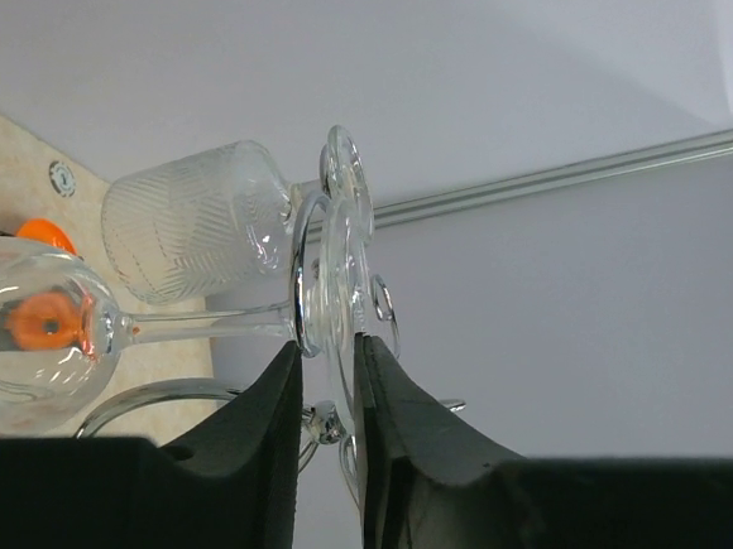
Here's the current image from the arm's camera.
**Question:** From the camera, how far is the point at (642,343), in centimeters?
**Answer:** 90.6 cm

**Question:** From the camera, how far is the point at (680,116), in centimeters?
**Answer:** 84.3 cm

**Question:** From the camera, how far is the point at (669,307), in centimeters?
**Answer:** 91.4 cm

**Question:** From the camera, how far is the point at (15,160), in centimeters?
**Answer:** 51.5 cm

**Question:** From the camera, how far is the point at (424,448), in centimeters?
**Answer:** 7.5 cm

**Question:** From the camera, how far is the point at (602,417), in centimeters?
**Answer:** 88.7 cm

